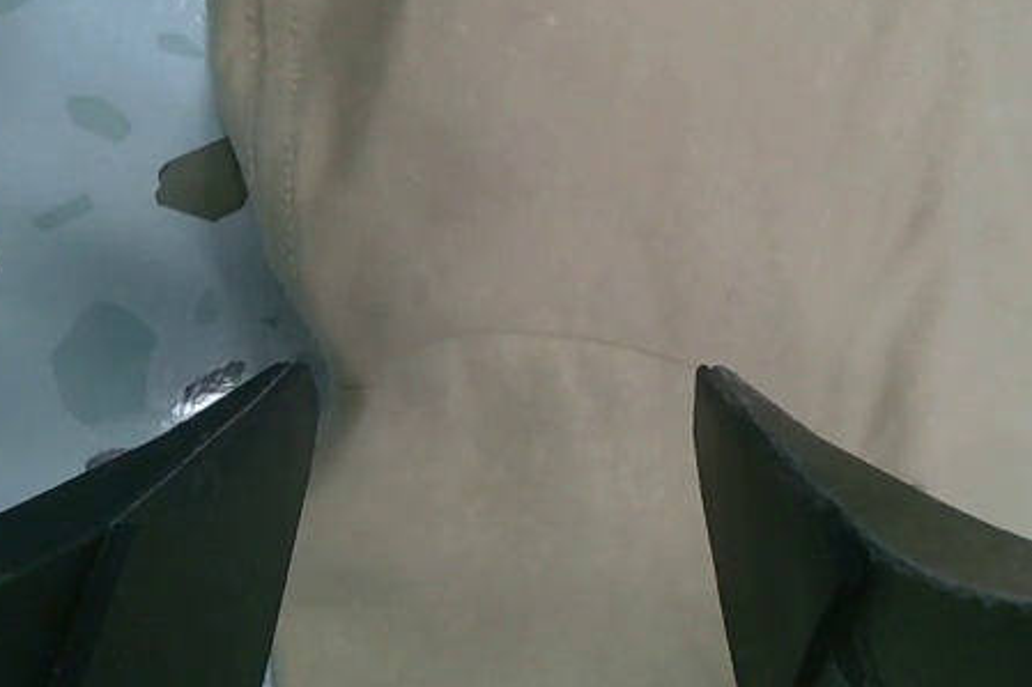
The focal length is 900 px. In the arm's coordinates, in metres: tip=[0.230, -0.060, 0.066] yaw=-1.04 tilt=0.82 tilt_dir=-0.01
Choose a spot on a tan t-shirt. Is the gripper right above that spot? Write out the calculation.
Tan t-shirt: at (794, 31)
Spot straight below the gripper: (384, 307)
Error right in the picture ≈ 0.119 m
Error up in the picture ≈ 0.064 m
Picture right, in the arm's axes = (cos(yaw), sin(yaw)) = (cos(-1.04), sin(-1.04)) = (0.506, -0.862)
Picture up, in the arm's axes = (-sin(yaw), cos(yaw)) = (0.862, 0.506)
Move = error right × picture right + error up × picture up = 0.119 × (0.506, -0.862) + 0.064 × (0.862, 0.506) = (0.115, -0.070) m
Target = tip + move = (0.230, -0.060) + (0.115, -0.070) = (0.345, -0.130) m
Length of the move = √(0.115² + (-0.070)²) = 0.135 m
Lined up (within 0.02 m)? 0.135 ≥ 0.02, so no
